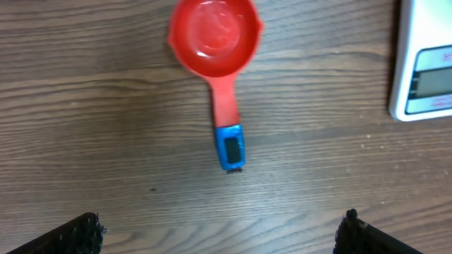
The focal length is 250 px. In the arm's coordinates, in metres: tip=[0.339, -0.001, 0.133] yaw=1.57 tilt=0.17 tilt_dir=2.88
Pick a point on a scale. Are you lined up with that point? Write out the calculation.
Scale: at (430, 89)
Where the gripper would land: (216, 136)
Offset right in the image ≈ 0.179 m
Offset up in the image ≈ 0.040 m
Image right, in the arm's axes = (cos(yaw), sin(yaw)) = (cos(1.57), sin(1.57)) = (0.001, 1.000)
Image up, in the arm's axes = (-sin(yaw), cos(yaw)) = (-1.000, 0.001)
Move = offset right · image right + offset up · image up = 0.179 · (0.001, 1.000) + 0.040 · (-1.000, 0.001) = (-0.040, 0.179) m
Target = tip + move = (0.339, -0.001) + (-0.040, 0.179) = (0.299, 0.178) m
Length of the move = √((-0.040)² + 0.179²) = 0.183 m
Lined up (within 0.02 m)? 0.183 ≥ 0.02, so no
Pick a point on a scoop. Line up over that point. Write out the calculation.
Scoop: at (216, 27)
Where the gripper would land: (216, 136)
Offset right in the image ≈ 0.000 m
Offset up in the image ≈ 0.086 m
Image right, in the arm's axes = (cos(yaw), sin(yaw)) = (cos(1.57), sin(1.57)) = (0.001, 1.000)
Image up, in the arm's axes = (-sin(yaw), cos(yaw)) = (-1.000, 0.001)
Move = offset right · image right + offset up · image up = 0.000 · (0.001, 1.000) + 0.086 · (-1.000, 0.001) = (-0.086, 0.000) m
Target = tip + move = (0.339, -0.001) + (-0.086, 0.000) = (0.253, -0.001) m
Length of the move = √((-0.086)² + 0.000²) = 0.086 m
Lined up to begin with (within 0.02 m)? 0.086 ≥ 0.02, so no
